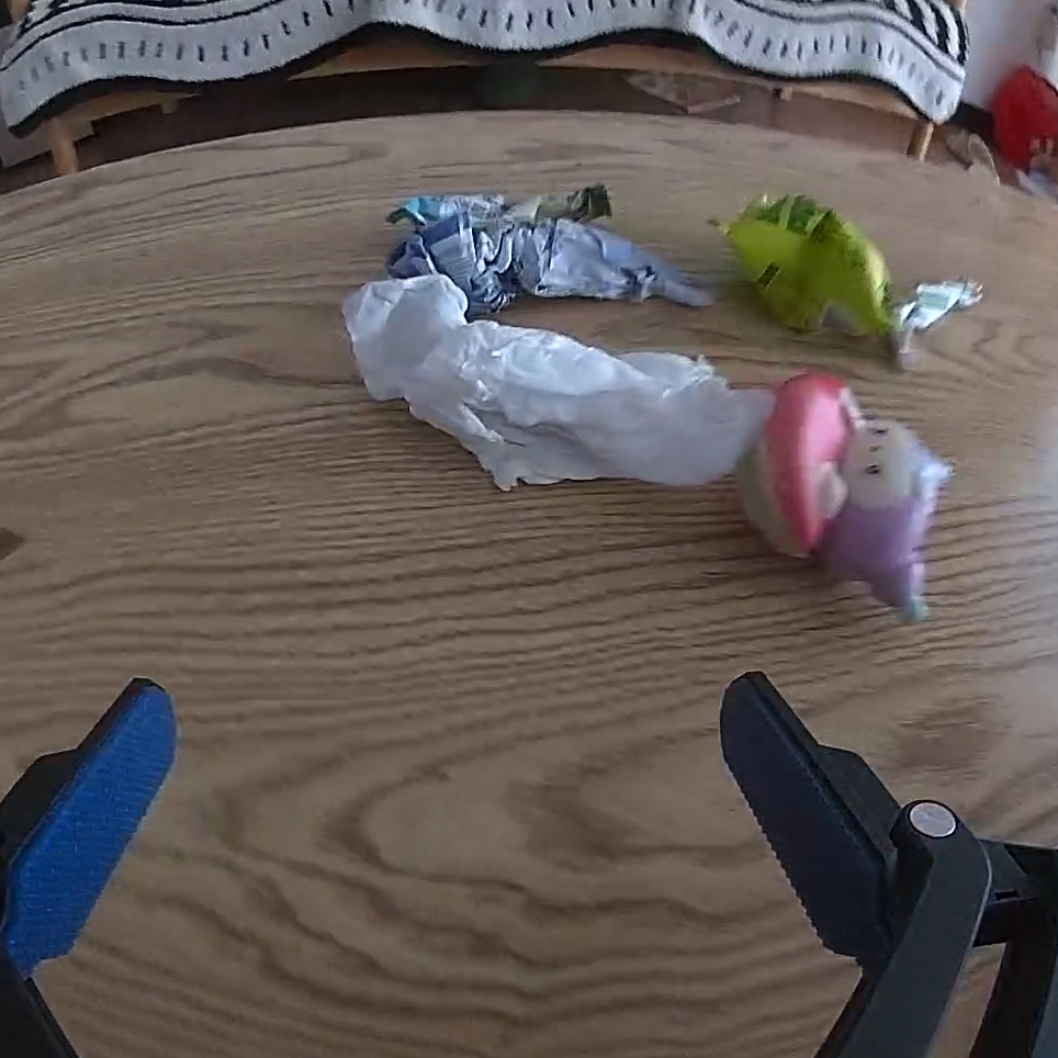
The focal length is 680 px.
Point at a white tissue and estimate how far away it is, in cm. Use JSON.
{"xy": [544, 407], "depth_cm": 19.2}
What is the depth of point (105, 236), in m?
0.30
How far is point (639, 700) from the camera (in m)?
0.17
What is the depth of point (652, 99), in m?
1.36
